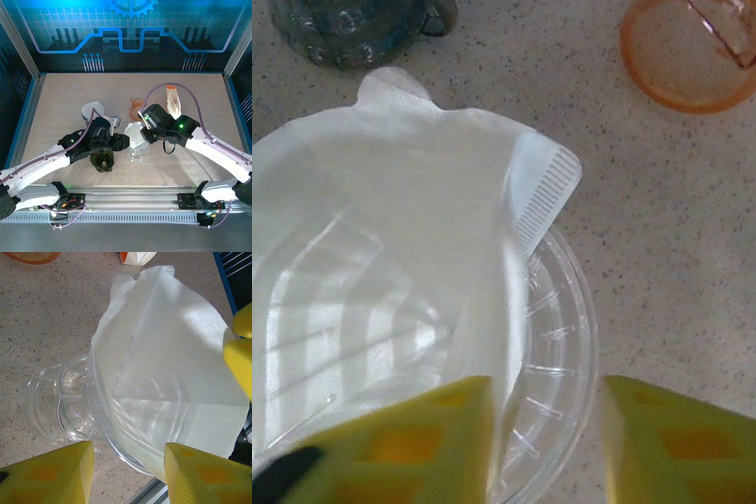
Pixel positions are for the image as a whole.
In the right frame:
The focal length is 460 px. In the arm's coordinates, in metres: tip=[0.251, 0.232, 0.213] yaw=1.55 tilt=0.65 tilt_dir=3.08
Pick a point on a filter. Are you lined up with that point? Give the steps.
Filter: at (375, 236)
Where the gripper would land, going straight down: (536, 342)
Error right in the picture ≈ -0.052 m
Error up in the picture ≈ 0.042 m
Picture right, in the arm's axes = (cos(yaw), sin(yaw)) = (cos(1.55), sin(1.55)) = (0.021, 1.000)
Picture up, in the arm's axes = (-sin(yaw), cos(yaw)) = (-1.000, 0.021)
Move = error right * picture right + error up * picture up = -0.052 * (0.021, 1.000) + 0.042 * (-1.000, 0.021) = (-0.043, -0.051) m
New position = tip + move = (0.251, 0.232) + (-0.043, -0.051) = (0.208, 0.181) m
Distance to move = sqrt((-0.043)^2 + (-0.051)^2) = 0.067 m
Lined up (within 0.02 m)? 0.067 >= 0.02, so no
